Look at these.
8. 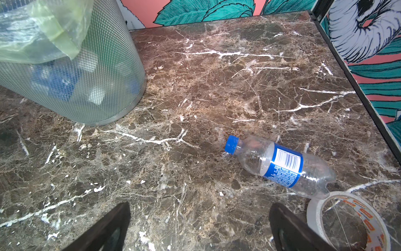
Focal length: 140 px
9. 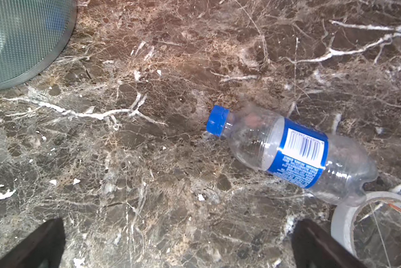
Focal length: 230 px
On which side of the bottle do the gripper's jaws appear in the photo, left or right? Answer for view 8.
left
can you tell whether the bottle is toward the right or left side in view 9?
right
